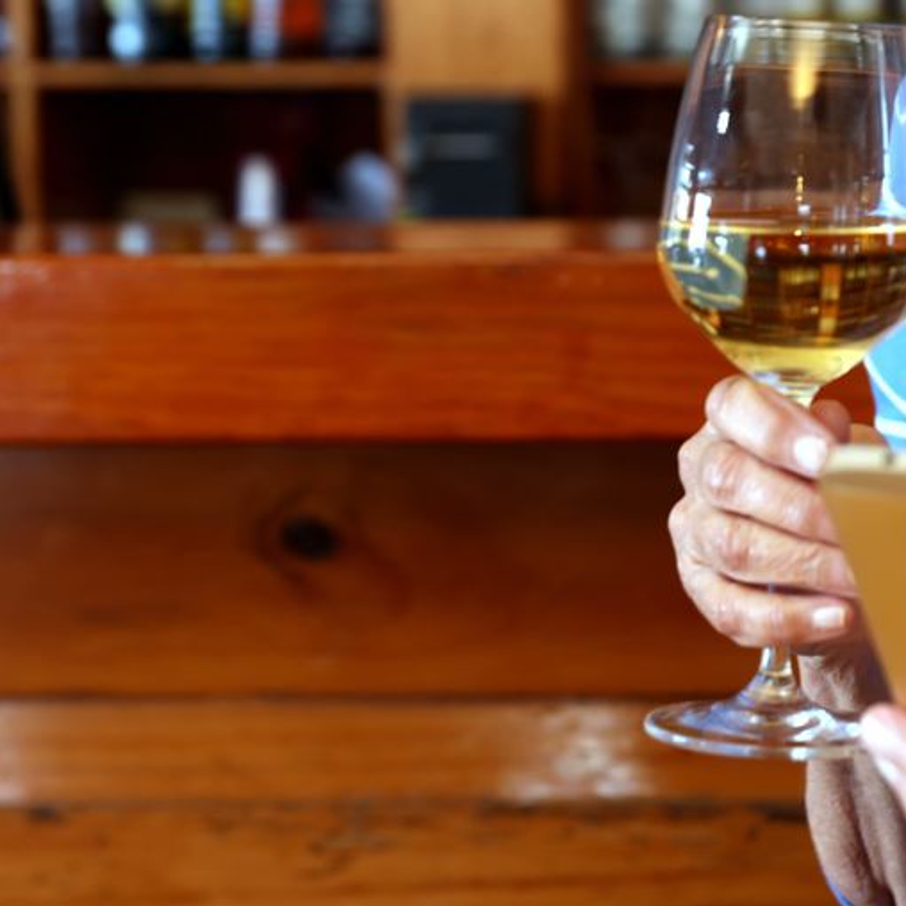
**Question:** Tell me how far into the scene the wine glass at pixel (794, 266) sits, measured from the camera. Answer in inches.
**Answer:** Approximately 40.0 inches.

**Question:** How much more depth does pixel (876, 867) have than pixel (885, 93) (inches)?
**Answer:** 8.1 inches.

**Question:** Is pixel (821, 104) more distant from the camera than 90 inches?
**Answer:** No.

